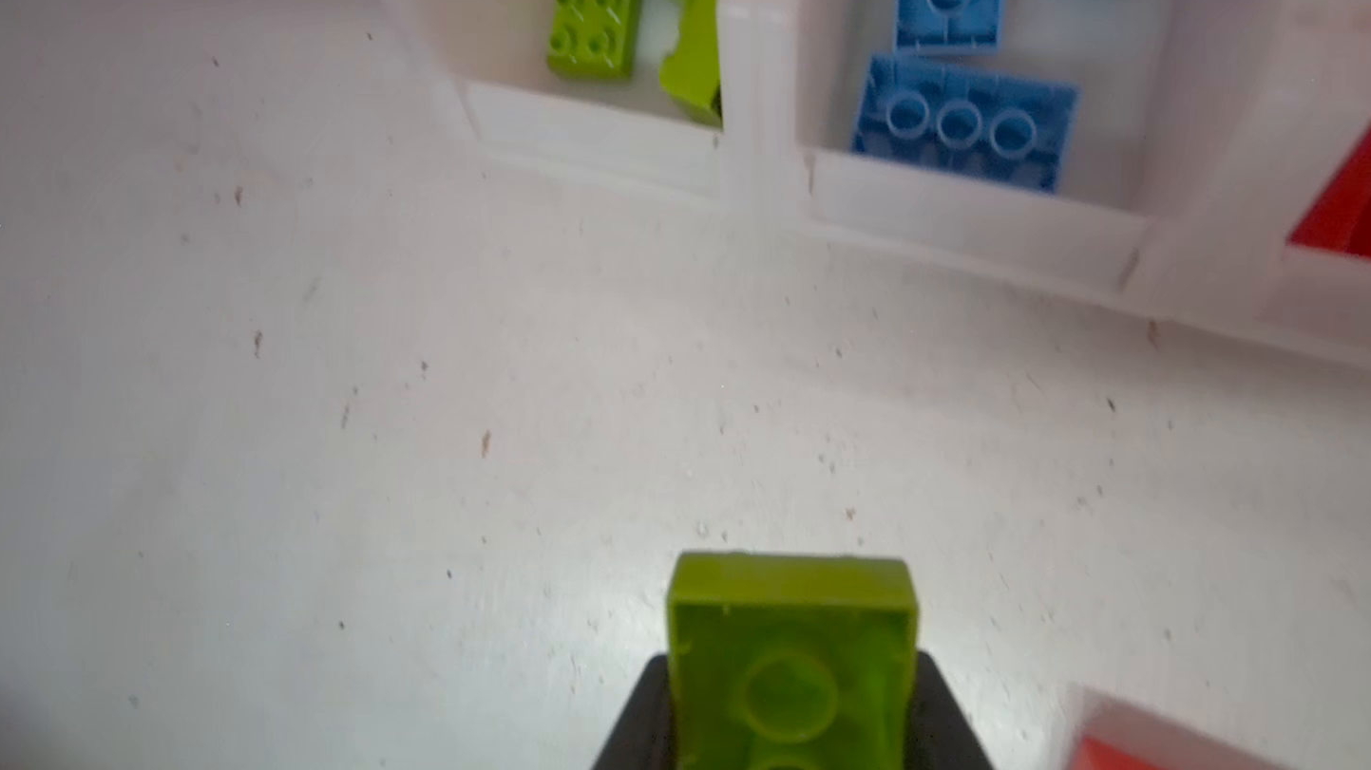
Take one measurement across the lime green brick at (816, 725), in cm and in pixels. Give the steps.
Actual span ≈ 2.9 cm
Edge pixels: (675, 725), (906, 725)
Span in the image = 906 - 675 = 231 px
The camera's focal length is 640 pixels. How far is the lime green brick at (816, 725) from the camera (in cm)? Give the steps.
Distance = focal length · actual span / span in the image = 640 · 2.9 / 231 = 8.0 cm
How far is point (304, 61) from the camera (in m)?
0.285
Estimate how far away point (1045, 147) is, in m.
0.191
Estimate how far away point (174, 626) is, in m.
0.289
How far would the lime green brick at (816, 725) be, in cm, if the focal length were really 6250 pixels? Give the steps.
Distance = focal length · actual span / span in the image = 6250 · 2.9 / 231 = 78.5 cm
